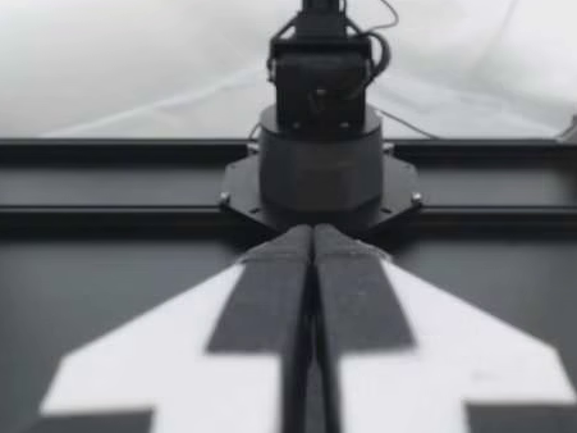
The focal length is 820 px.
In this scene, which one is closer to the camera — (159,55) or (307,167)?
(307,167)

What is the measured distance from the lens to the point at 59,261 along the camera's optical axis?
0.75 metres

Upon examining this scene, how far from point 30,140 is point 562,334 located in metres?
0.64

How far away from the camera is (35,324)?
670mm

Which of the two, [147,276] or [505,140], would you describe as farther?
[505,140]

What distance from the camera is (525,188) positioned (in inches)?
33.63

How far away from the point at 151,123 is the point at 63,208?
10.83 inches

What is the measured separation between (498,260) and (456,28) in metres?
0.39

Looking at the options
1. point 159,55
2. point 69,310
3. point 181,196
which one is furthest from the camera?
point 159,55

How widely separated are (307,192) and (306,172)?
20 mm

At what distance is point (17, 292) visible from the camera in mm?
710

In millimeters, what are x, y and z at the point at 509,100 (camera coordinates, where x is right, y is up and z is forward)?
(281, 147, 1026)

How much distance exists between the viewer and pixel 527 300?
2.226ft

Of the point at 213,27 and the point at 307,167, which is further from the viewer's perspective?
the point at 213,27

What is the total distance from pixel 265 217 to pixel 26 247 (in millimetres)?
226

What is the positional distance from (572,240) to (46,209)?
1.663 ft

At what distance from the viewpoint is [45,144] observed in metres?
0.95

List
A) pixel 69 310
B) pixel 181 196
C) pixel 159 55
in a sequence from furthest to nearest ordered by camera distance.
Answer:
pixel 159 55
pixel 181 196
pixel 69 310

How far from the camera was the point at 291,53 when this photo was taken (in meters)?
0.73

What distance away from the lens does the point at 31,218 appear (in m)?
0.81

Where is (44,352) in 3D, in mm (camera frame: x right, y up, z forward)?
(-188, -105, 638)

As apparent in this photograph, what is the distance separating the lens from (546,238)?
0.76m

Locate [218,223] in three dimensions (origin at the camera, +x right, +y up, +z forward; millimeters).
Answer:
(-68, -7, 799)
